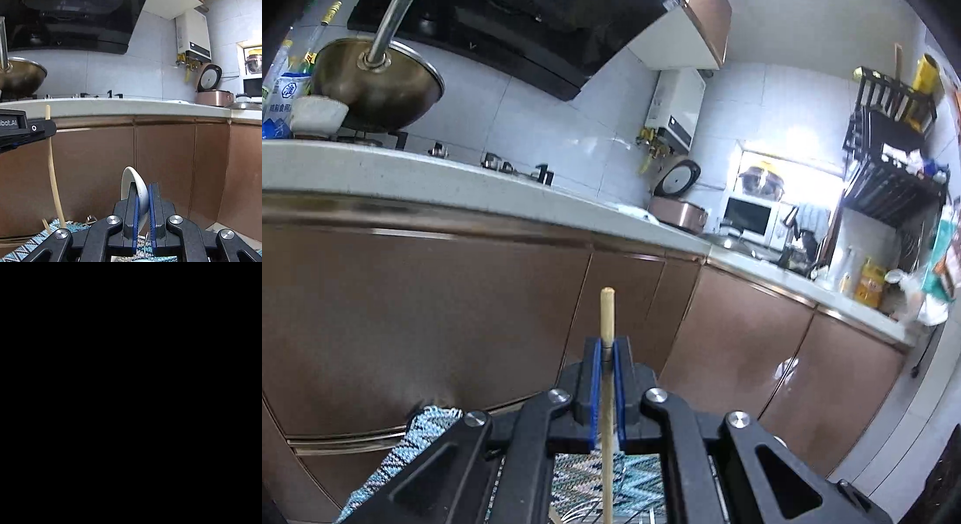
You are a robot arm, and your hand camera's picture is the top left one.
Find which of the white counter at x=113, y=105 and the blue patterned mat at x=32, y=244 lies farther from the camera.
Answer: The white counter is deeper.
Camera-to-point x=131, y=233 range?
Answer: That's 69 millimeters.
Looking at this photo, what's the depth of point x=218, y=39?
Answer: Estimated at 1290 millimeters.
Where along the depth axis is point x=218, y=180, counting from the camera?
Answer: Roughly 782 millimeters from the viewpoint.
Compare the depth of point x=73, y=113 and point x=175, y=246; which is closer to the camera?
Answer: Point x=175, y=246, by the look of it.
What depth would a depth sensor at the camera report for point x=18, y=212?
Answer: I'd say 346 millimeters.
Say the depth of the wok at x=13, y=74.
Answer: Somewhere near 451 millimeters.
